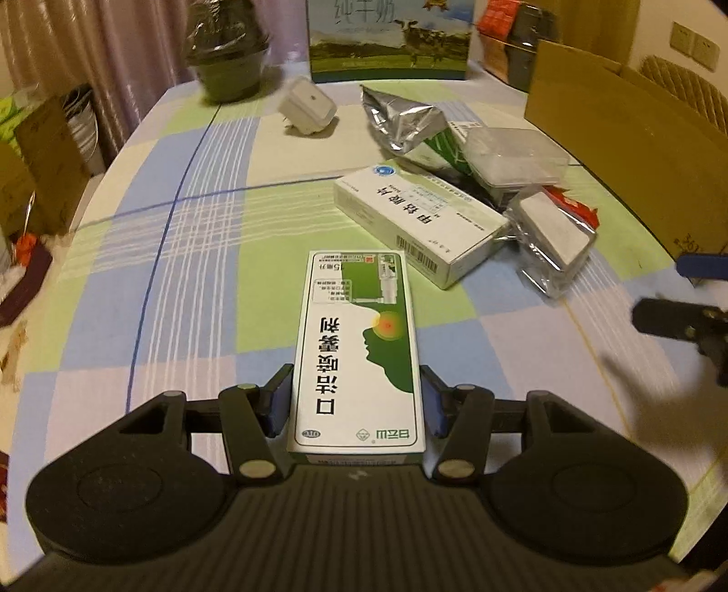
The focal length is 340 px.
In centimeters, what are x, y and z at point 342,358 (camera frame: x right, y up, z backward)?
(-0.7, -3.0, -14.4)

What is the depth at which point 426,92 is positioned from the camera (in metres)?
0.450

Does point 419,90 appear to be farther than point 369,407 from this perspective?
Yes

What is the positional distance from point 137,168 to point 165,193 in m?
0.096

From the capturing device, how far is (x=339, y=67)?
453 mm

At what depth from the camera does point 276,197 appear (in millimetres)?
281

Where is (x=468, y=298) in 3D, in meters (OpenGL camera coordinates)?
(0.071, -0.005, -0.211)

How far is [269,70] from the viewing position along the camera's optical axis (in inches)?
21.08

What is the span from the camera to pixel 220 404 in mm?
86

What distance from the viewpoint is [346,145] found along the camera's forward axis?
33.7cm

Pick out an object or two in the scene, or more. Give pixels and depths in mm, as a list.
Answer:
- white medicine box (421, 223): 220 mm
- checked table (182, 273): 226 mm

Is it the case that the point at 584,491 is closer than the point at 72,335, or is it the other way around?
the point at 584,491

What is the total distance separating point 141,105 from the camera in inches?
43.38

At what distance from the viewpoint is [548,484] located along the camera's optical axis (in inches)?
1.95

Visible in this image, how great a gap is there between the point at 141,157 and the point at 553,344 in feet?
1.555

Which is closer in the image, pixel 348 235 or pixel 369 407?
pixel 369 407

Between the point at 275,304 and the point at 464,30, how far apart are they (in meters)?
0.540

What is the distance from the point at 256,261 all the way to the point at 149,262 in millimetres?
94
